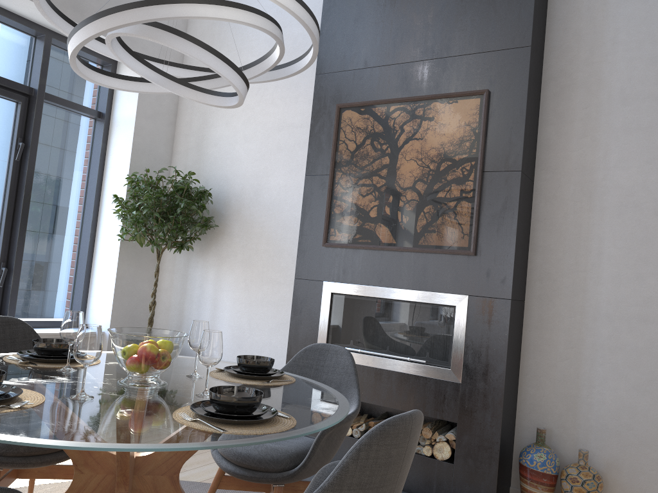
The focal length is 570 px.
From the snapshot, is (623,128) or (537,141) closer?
(623,128)

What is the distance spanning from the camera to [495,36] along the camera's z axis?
134 inches

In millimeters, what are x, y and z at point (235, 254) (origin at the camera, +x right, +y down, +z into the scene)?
(-777, 67, 4733)

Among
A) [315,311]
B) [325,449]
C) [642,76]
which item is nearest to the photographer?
[325,449]

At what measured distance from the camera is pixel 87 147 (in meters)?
5.05

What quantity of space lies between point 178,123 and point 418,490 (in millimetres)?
3737

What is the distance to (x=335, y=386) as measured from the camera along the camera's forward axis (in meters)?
2.69

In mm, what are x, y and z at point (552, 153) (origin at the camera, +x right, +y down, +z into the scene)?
(1364, -566, 3472)

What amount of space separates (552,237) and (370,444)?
251cm

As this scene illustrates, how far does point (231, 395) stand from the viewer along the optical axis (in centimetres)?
175

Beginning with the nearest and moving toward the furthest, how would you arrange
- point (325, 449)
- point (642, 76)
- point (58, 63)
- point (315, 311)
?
point (325, 449), point (642, 76), point (315, 311), point (58, 63)

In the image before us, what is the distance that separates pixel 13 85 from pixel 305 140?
2.29 metres

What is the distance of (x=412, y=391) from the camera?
3445mm

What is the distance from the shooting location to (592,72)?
3.40 meters

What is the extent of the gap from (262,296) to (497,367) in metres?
2.01

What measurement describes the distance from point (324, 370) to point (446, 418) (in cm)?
98

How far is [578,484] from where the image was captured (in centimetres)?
301

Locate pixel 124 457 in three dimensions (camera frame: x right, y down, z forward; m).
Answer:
(-0.62, 0.64, 1.74)

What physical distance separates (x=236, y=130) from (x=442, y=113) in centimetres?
203

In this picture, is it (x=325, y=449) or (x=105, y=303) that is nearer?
(x=325, y=449)

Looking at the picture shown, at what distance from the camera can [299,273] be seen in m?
3.98

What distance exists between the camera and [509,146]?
10.8 ft

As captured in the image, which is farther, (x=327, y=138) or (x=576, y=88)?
(x=327, y=138)
